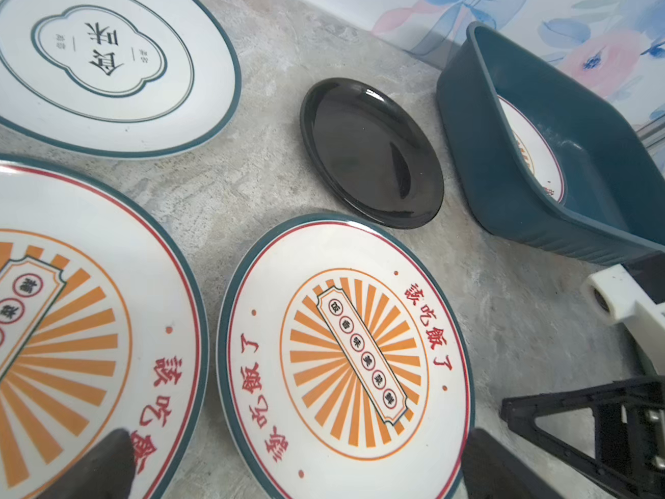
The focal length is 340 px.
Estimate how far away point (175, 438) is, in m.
0.152
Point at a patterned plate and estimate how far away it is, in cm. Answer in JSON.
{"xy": [345, 378], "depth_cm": 21.2}
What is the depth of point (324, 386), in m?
0.204
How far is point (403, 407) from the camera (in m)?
0.223
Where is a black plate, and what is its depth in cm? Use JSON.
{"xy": [369, 149], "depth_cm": 31.6}
